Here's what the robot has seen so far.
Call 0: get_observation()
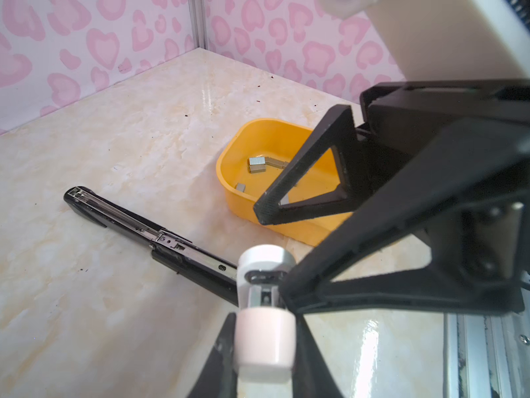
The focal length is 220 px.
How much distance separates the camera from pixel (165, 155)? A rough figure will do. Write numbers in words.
three hundred eighty-three millimetres
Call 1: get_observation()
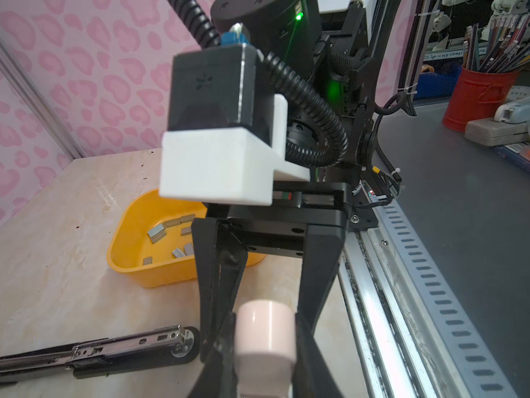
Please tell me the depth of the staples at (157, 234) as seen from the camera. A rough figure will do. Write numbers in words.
four hundred five millimetres
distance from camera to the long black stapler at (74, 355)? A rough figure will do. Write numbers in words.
two hundred sixty-two millimetres
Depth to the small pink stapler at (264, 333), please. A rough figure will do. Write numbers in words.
seventy-one millimetres
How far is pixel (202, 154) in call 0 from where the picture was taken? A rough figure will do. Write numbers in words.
three hundred ninety-three millimetres
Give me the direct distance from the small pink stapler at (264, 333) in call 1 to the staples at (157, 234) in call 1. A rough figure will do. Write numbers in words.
three hundred eighty-eight millimetres
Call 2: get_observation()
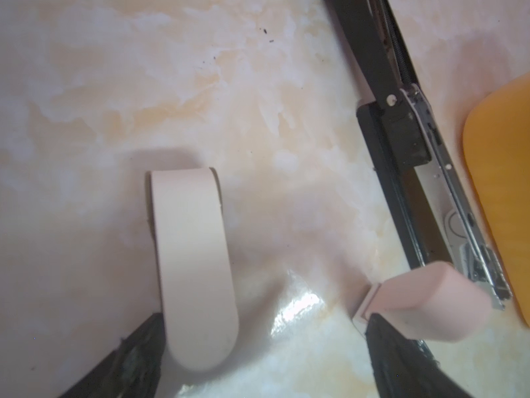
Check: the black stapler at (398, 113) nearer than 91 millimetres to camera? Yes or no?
no
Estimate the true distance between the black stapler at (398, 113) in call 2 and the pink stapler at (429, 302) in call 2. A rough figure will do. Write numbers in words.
one hundred four millimetres
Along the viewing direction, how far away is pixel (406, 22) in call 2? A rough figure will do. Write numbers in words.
one hundred eighty-four millimetres
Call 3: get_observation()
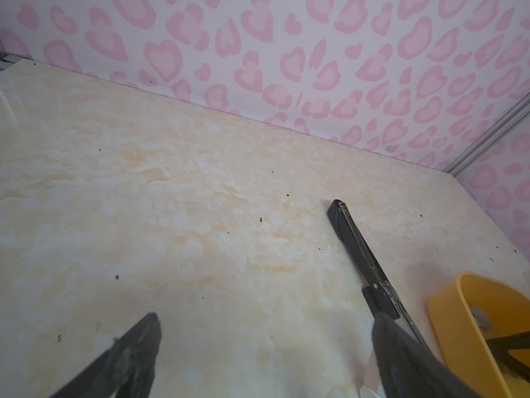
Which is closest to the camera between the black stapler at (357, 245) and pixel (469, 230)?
the black stapler at (357, 245)
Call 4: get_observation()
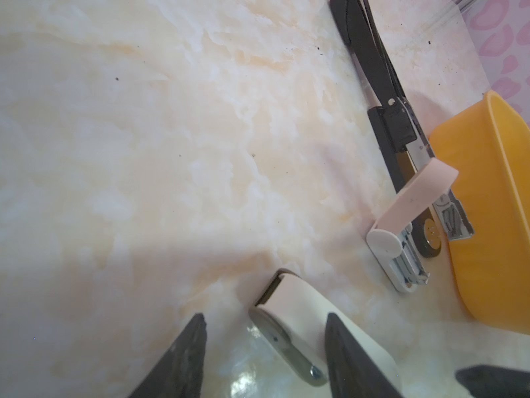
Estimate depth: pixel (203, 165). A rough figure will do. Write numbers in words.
one hundred thirty-two millimetres
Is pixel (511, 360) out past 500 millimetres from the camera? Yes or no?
no
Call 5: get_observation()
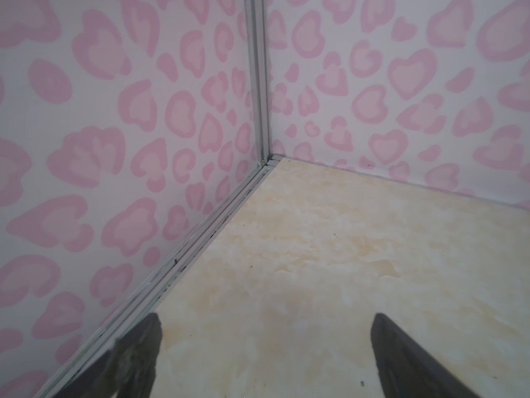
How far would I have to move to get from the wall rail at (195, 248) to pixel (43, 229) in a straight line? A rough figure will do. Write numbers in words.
two hundred eight millimetres
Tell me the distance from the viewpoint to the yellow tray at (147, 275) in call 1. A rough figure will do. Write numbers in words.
three hundred six millimetres
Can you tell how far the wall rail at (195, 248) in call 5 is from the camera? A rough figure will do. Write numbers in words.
four hundred ten millimetres
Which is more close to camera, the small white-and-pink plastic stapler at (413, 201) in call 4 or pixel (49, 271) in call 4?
pixel (49, 271) in call 4
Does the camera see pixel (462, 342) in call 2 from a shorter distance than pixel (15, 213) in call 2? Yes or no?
no
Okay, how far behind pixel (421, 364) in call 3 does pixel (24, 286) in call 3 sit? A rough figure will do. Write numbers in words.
one hundred thirty-seven millimetres
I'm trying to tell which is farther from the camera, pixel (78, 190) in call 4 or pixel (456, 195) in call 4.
pixel (456, 195) in call 4
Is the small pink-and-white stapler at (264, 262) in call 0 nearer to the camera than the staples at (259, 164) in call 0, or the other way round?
the small pink-and-white stapler
